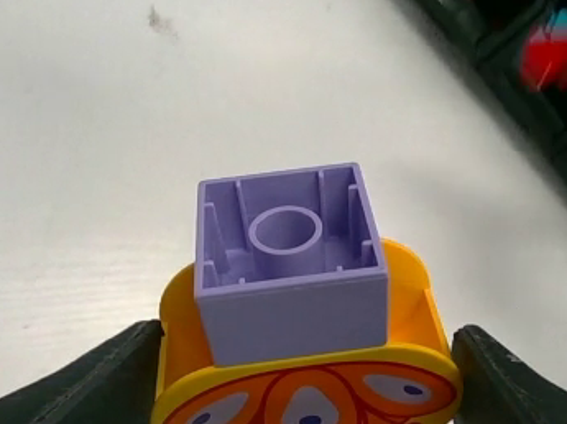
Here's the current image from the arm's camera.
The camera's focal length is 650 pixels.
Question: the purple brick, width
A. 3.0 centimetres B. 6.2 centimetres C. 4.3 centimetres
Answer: A.

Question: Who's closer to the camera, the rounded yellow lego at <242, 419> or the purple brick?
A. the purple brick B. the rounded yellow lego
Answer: A.

